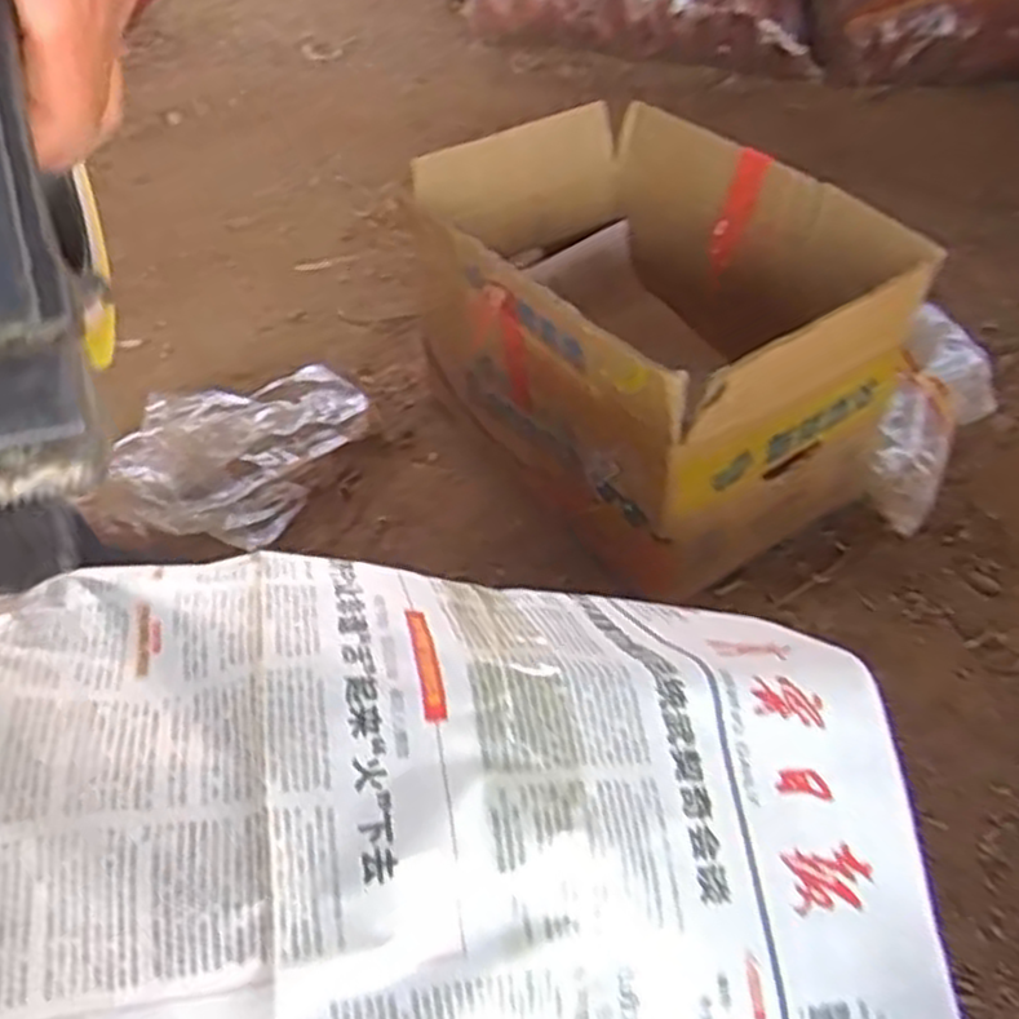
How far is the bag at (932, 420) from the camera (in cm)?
104.0
